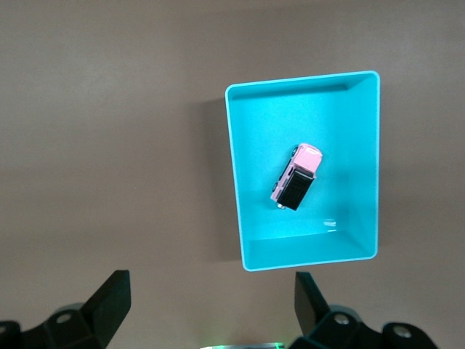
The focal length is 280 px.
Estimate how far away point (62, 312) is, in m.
0.110
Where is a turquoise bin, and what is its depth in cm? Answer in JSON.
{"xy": [328, 112], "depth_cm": 54.2}
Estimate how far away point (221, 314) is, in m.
0.633
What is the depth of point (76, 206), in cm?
57.5
